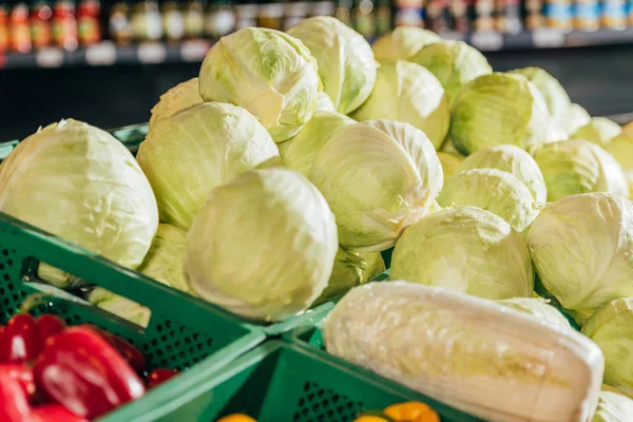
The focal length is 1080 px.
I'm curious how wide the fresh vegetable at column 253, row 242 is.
Roughly 17.5 centimeters.
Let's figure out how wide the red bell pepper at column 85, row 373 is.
8.1 centimeters
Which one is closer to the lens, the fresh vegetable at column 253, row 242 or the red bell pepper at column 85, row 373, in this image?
Closer: the red bell pepper
